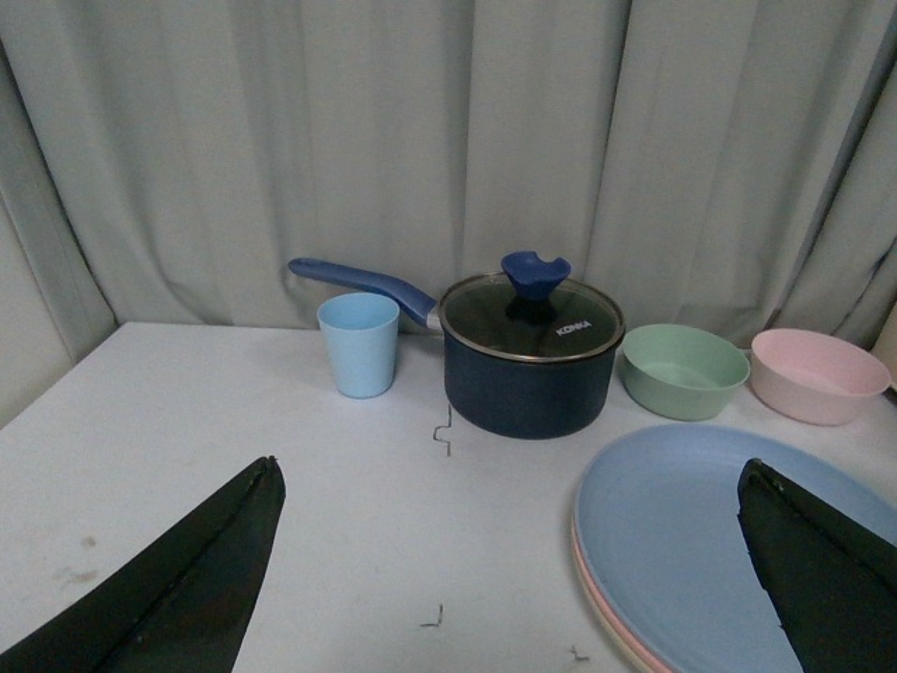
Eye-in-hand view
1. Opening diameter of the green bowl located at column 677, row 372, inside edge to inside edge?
approx. 0.109 meters
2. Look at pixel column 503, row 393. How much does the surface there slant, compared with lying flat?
approx. 85°
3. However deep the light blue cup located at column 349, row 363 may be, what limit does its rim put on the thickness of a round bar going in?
approx. 0.067 meters
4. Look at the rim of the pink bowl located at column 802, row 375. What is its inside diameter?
approx. 0.114 meters
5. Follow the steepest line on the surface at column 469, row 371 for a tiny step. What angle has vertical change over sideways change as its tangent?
approx. 83°
